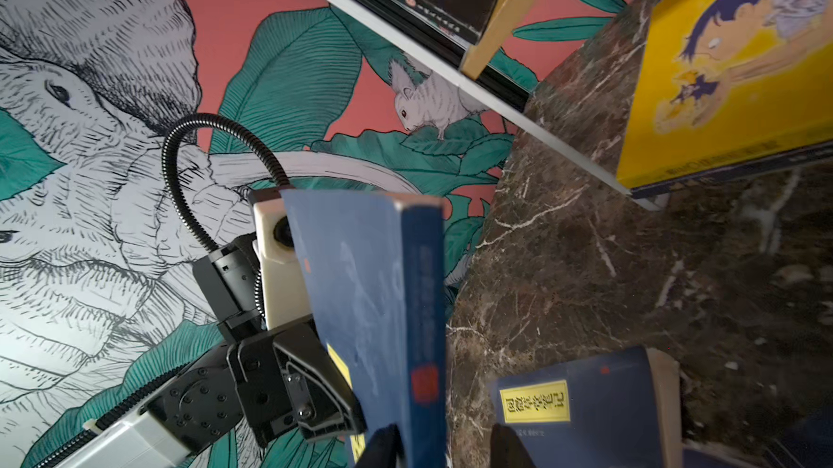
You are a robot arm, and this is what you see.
**Question:** To drag the yellow cartoon book at 766,87 away from the blue book at 591,412, should I pull it leftward in the picture?
[A] yes [B] no
**Answer:** B

**Question:** If the photo is rotated 180 degrees, on which side of the blue book at 591,412 does the yellow cartoon book at 766,87 appear, left or right?
[A] left [B] right
**Answer:** A

